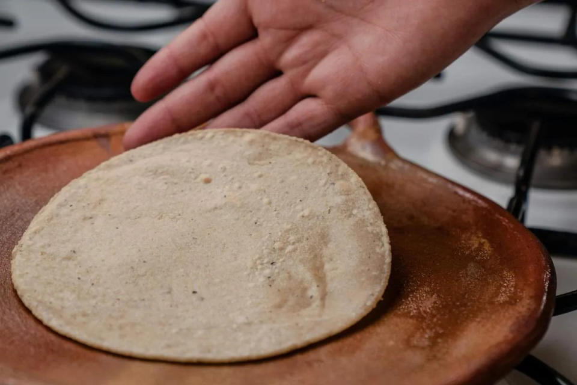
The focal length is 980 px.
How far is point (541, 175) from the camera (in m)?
0.525
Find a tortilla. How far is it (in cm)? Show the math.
Pixel: (207, 249)
Endpoints: (12, 267), (384, 234)
Apparent span = sqrt((384 - 12)^2 + (267 - 234)^2) = 373 px
Real span ≈ 14.8 cm
Distance = focal length * real span / apparent span = 980 * 14.8 / 373 = 38.9 cm
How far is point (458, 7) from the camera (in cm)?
44.7
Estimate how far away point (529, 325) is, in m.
0.366
